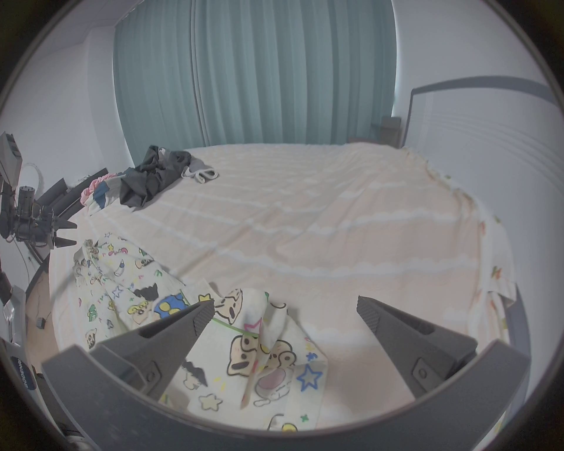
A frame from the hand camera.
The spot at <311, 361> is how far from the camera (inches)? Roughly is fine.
Around 5 inches.
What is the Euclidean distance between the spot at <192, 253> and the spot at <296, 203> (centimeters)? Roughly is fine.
It comes to 24 centimeters.
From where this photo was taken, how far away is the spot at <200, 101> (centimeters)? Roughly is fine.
It's roughly 111 centimeters from the lens.
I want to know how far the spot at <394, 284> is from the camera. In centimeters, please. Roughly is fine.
Around 14 centimeters.
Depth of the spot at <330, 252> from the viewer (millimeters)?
The spot at <330, 252> sits about 209 millimeters away.
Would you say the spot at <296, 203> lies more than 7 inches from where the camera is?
Yes
